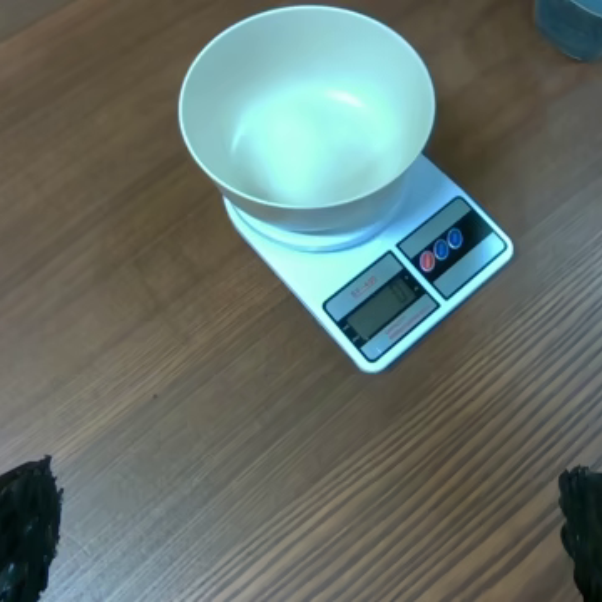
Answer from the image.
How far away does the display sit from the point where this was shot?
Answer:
393 mm.
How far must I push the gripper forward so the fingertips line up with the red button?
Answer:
304 mm.
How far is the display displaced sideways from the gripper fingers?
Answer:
52 mm right.
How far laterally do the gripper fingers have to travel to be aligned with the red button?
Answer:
77 mm right.
